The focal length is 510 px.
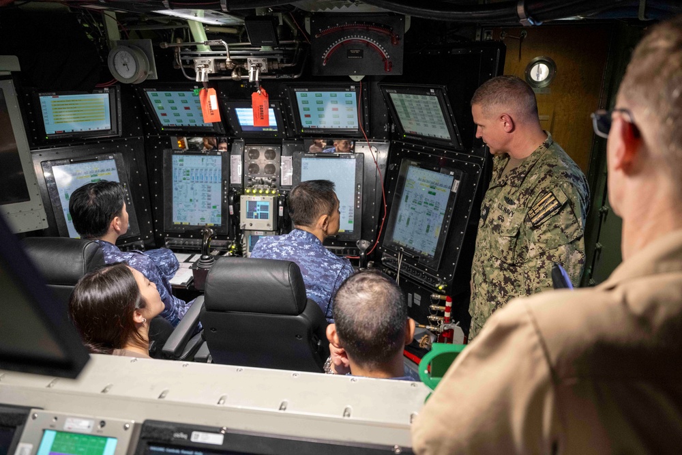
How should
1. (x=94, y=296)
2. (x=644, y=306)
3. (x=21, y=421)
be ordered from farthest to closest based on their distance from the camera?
(x=94, y=296), (x=21, y=421), (x=644, y=306)

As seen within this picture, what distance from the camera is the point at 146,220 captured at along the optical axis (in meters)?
3.90

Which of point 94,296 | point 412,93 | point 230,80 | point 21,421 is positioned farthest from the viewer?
point 230,80

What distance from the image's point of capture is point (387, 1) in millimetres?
2203

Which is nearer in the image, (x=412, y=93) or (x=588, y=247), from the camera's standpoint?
(x=412, y=93)

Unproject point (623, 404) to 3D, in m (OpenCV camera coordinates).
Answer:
(0.33, 0.20, 0.58)

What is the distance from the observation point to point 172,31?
3.59m

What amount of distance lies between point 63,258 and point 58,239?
122 mm

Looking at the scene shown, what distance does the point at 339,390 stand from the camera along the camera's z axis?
0.98 m

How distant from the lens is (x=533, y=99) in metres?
2.33

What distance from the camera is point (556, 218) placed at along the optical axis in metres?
2.17

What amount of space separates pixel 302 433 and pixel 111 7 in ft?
7.83

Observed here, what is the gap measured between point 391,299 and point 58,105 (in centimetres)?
306

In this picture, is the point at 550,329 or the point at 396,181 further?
the point at 396,181

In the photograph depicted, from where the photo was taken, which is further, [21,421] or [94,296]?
[94,296]

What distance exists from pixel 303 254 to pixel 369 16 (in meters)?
1.45

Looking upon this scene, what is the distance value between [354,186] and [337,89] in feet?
2.23

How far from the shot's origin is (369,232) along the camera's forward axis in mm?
3592

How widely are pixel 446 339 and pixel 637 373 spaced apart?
2.58 metres

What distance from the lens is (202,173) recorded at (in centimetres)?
384

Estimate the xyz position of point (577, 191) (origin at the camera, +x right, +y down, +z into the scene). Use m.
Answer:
(1.02, -0.16, 2.18)

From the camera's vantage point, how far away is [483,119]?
7.95 ft

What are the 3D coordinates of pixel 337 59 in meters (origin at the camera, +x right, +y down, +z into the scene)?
(-0.02, -1.02, 3.06)
